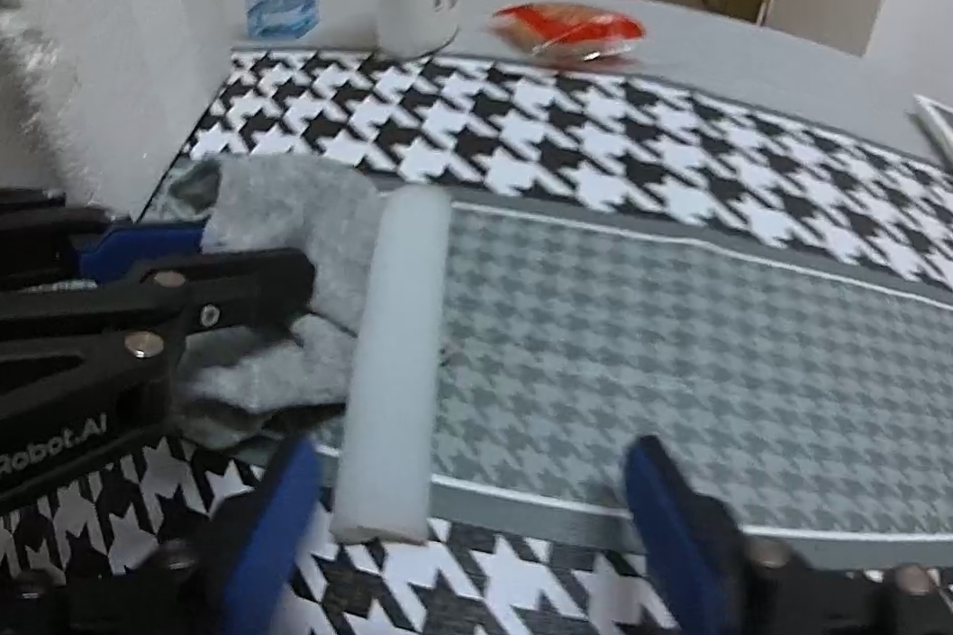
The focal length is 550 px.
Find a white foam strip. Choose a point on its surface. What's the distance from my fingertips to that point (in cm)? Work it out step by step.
Where the fingertips would meet: pixel (474, 450), depth ≈ 12.9 cm
White foam strip: pixel (381, 488), depth ≈ 12.0 cm
Forward = object depth − fingertip depth = 12.0 − 12.9 = -0.9 cm
Right of the fingertips ≈ -2.1 cm
Down from the fingertips ≈ 0.7 cm
Distance = √(forward² + right² + down²) = √((-0.9)² + (-2.1)² + 0.7²) = 2.4 cm
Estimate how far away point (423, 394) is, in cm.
13.7
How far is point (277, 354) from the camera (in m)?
0.137
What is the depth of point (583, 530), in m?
0.124
